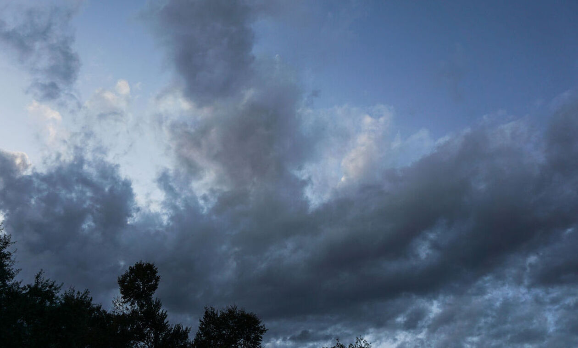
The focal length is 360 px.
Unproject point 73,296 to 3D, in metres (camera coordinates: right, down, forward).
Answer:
(-26.87, 15.19, 44.59)

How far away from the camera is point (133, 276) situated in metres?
60.2

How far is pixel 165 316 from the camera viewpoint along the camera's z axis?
186 ft

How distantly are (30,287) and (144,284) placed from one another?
829 inches

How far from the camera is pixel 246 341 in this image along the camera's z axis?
65.4 meters

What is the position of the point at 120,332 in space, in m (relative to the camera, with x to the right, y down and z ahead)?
(-25.08, 23.54, 53.28)

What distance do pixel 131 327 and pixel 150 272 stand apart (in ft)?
31.0

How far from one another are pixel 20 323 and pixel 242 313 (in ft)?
126

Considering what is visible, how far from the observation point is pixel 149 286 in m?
59.8

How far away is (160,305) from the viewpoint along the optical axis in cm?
5766

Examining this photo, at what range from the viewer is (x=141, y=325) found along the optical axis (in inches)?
2164

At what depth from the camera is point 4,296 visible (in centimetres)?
3516

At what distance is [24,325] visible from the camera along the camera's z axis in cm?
3544

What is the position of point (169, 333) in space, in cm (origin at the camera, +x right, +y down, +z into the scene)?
(-1868, 2490, 5619)

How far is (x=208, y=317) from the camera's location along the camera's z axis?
223 feet

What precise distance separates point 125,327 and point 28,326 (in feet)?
62.3
